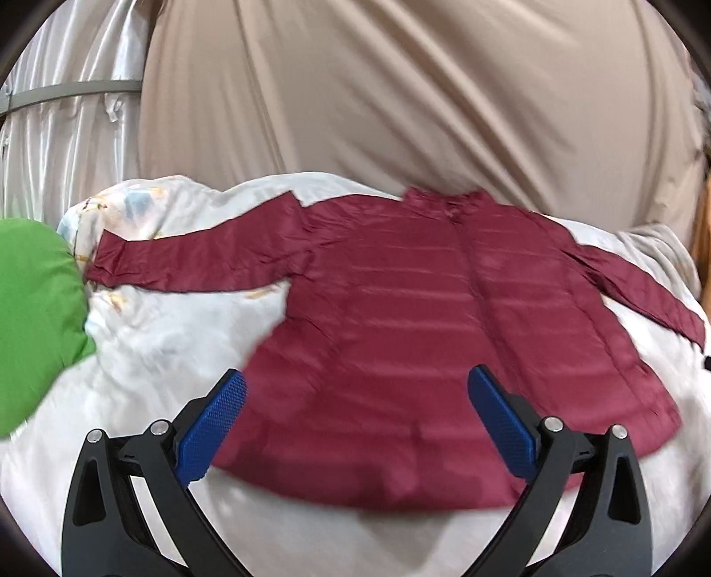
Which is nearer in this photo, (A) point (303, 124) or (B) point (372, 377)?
(B) point (372, 377)

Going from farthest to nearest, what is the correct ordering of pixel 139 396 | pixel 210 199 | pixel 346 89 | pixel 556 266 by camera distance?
pixel 210 199 → pixel 346 89 → pixel 556 266 → pixel 139 396

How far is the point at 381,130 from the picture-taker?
55.0cm

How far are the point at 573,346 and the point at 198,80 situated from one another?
0.92 meters

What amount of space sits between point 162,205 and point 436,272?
2.007 ft

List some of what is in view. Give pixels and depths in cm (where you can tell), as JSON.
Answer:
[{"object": "white fleece blanket", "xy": [156, 355], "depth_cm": 28.6}, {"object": "maroon puffer jacket", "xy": [422, 346], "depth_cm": 27.8}, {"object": "beige curtain", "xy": [400, 98], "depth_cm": 48.2}, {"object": "green cushion", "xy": [36, 320]}]

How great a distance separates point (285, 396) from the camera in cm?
22.7

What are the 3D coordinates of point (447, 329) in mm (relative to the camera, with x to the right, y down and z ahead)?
(108, 43, 297)

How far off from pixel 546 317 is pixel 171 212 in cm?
76.5

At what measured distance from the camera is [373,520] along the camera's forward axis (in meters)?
0.16

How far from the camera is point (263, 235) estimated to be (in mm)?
467

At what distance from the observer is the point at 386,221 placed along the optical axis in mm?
532

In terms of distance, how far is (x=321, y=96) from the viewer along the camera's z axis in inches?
19.82

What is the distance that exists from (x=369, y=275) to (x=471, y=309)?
0.15m

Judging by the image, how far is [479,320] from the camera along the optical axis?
1.019ft

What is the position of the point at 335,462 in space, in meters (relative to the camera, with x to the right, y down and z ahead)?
(-0.012, 0.125, 0.172)

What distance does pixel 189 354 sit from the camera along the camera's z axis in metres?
0.30

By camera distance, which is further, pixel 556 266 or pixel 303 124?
pixel 303 124
